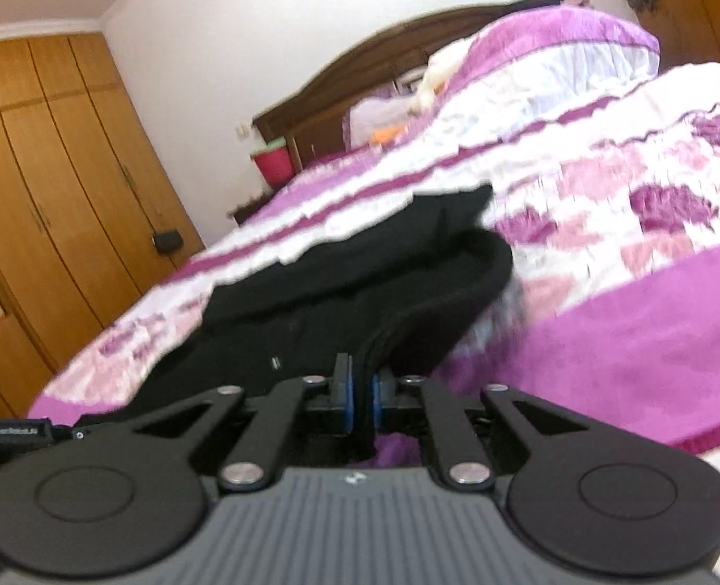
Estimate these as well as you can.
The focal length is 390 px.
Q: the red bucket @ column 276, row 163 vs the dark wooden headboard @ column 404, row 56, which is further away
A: the red bucket
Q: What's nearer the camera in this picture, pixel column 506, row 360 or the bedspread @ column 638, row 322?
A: the bedspread @ column 638, row 322
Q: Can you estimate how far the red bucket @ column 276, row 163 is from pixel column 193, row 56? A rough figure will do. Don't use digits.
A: four feet
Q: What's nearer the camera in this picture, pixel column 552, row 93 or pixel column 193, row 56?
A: pixel column 552, row 93
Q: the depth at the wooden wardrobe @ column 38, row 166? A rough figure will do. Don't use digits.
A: five feet
